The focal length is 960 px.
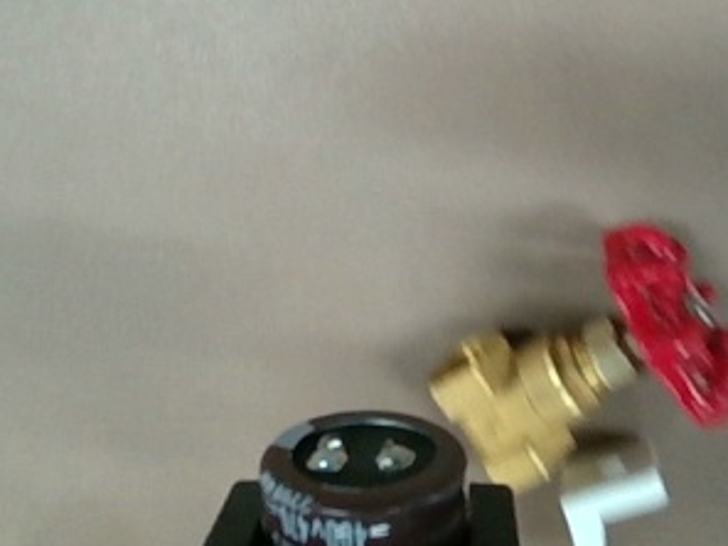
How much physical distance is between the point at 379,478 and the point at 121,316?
0.15 m

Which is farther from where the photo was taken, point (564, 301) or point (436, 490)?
point (564, 301)

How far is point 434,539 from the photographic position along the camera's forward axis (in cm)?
13.2

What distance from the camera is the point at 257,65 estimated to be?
9.84 inches

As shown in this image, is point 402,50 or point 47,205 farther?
point 47,205

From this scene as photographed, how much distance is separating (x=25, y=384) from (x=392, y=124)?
0.419 feet

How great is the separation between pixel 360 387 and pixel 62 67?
118mm

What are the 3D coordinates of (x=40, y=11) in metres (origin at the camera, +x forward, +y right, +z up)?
(0.255, -0.086, 0.070)

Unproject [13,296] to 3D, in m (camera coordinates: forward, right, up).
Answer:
(0.273, -0.097, -0.006)

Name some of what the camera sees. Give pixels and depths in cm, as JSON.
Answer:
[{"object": "cap", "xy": [362, 505], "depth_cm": 12.8}]

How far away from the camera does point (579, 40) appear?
0.24 meters

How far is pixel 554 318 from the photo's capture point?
0.832 feet

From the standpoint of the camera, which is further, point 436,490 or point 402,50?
point 402,50

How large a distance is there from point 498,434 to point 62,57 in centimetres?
15.1

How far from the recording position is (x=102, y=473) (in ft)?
0.92

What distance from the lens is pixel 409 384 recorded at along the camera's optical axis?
0.26 metres

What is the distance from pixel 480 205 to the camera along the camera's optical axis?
0.25 m

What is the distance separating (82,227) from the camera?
26.6cm
